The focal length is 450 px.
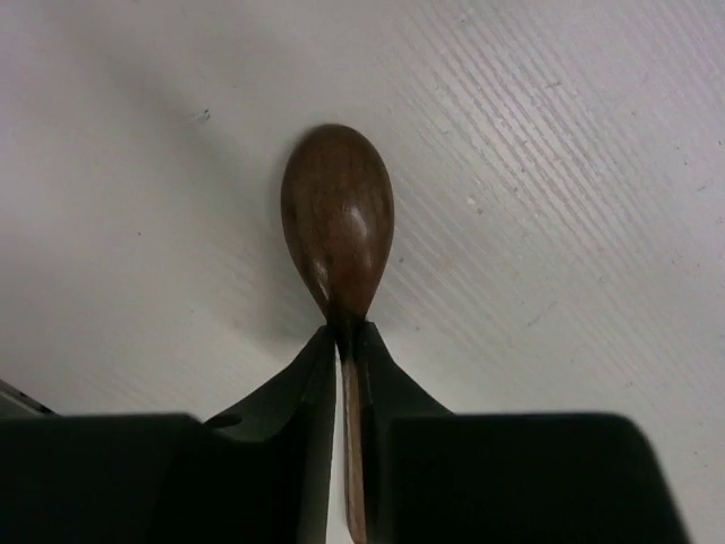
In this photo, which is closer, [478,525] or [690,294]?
[478,525]

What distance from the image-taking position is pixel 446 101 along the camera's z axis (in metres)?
0.13

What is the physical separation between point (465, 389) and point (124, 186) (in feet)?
0.43

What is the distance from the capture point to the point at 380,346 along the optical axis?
0.388 feet

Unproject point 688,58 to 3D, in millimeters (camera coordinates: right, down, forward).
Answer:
(92, -62, 126)

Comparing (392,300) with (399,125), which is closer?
(399,125)

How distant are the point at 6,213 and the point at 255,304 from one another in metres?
0.08

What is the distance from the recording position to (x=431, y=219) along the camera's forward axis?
0.456ft

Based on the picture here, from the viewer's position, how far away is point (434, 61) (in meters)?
0.12

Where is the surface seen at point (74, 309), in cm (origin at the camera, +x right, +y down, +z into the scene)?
(-9.4, 1.1, 14.3)

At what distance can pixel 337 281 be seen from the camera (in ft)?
0.43

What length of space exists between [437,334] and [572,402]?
0.06m

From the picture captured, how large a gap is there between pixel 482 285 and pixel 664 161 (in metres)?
0.07

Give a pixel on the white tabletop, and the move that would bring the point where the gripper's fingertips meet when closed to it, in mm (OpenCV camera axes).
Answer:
(566, 170), offset (67, -51, -13)

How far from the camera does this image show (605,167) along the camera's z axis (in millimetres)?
136

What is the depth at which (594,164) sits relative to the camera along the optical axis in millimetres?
136

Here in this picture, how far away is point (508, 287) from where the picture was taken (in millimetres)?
149

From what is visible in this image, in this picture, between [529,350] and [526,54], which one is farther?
[529,350]
